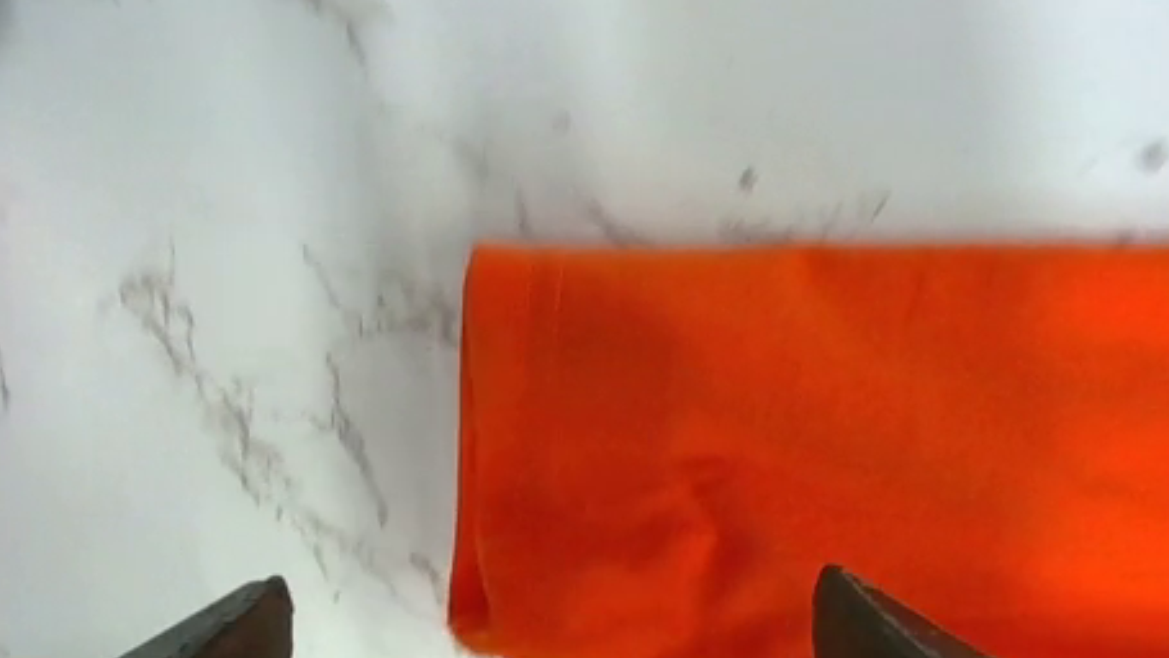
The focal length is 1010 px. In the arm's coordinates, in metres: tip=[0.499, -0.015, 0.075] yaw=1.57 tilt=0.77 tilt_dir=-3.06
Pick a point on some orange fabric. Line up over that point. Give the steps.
Orange fabric: pixel (1090, 456)
Going straight down, the gripper lands at: (576, 531)
Gap right in the picture ~ 0.104 m
Gap up in the picture ~ 0.015 m
Picture right, in the arm's axes = (cos(yaw), sin(yaw)) = (cos(1.57), sin(1.57)) = (0.001, 1.000)
Picture up, in the arm's axes = (-sin(yaw), cos(yaw)) = (-1.000, 0.001)
Move = gap right * picture right + gap up * picture up = 0.104 * (0.001, 1.000) + 0.015 * (-1.000, 0.001) = (-0.015, 0.104) m
Goal = tip + move = (0.499, -0.015) + (-0.015, 0.104) = (0.484, 0.089) m
Distance to move = sqrt((-0.015)**2 + 0.104**2) = 0.105 m
Lined up before the move (within 0.02 m)? 0.105 >= 0.02, so no
